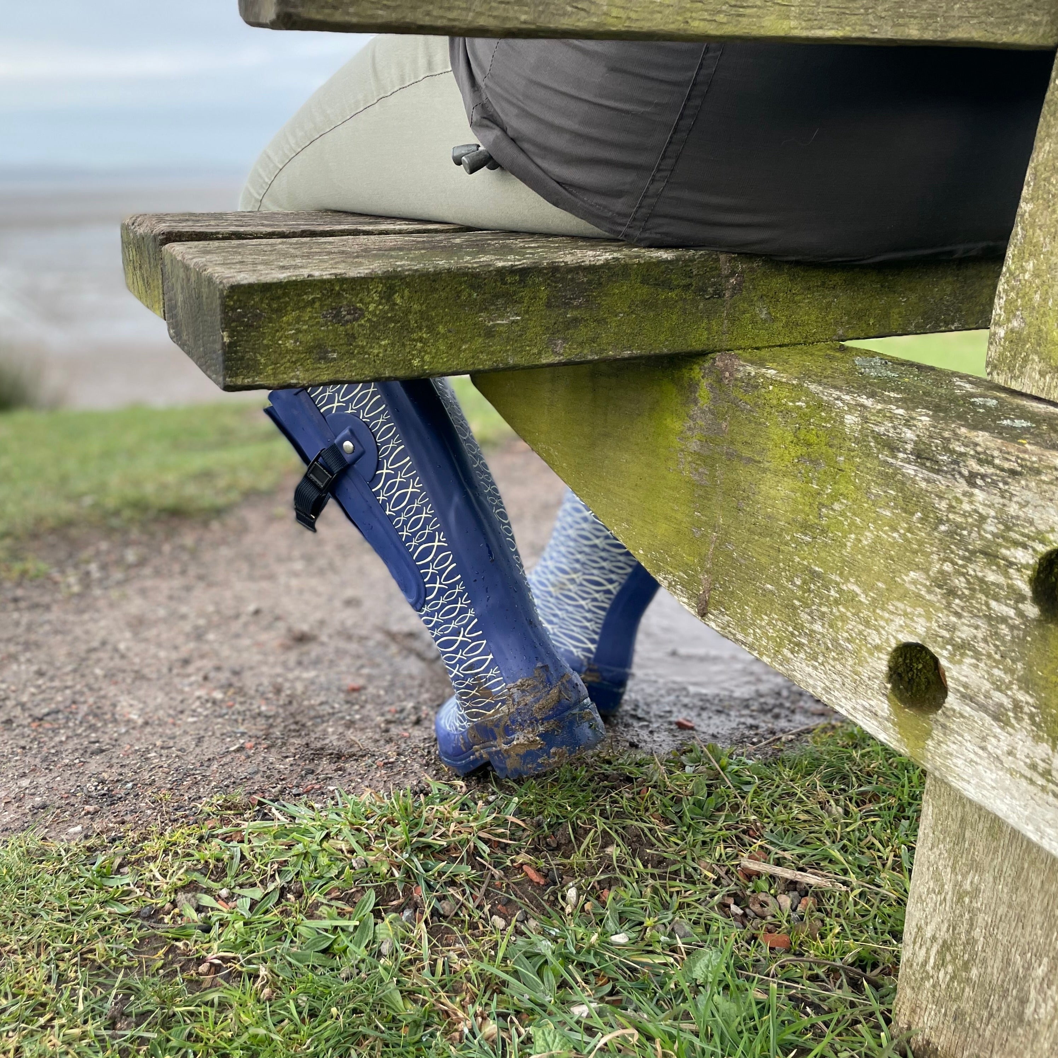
Length of the straight line joining the blue wellington boot seen at x=443, y=564 and the plastic strap buckle seen at x=317, y=486? [m] -> 0.11
For a 0.01 m opening, is the plastic strap buckle narrow enough? Reply YES or NO. -> NO
Figure out the length of the plastic strap buckle. [m] -> 0.07
Camera-to-blue wellington boot seen at x=443, y=564 range? [m] -> 1.31
